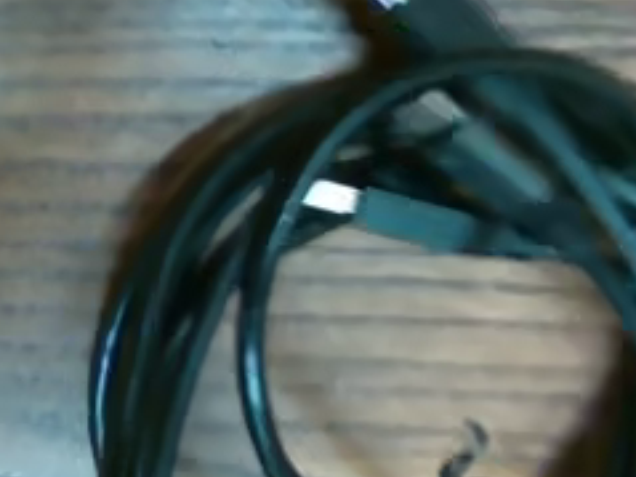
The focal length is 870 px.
- closest to cam between the point at (49,43) and the point at (352,355)?
A) the point at (352,355)
B) the point at (49,43)
- B
- closest to cam between the point at (206,59) and the point at (520,275)?
A) the point at (520,275)
B) the point at (206,59)
- B
- Give me the depth of the point at (509,198).
A) 9.2 centimetres
B) 3.2 centimetres
C) 15.4 centimetres
D) 5.5 centimetres
- C
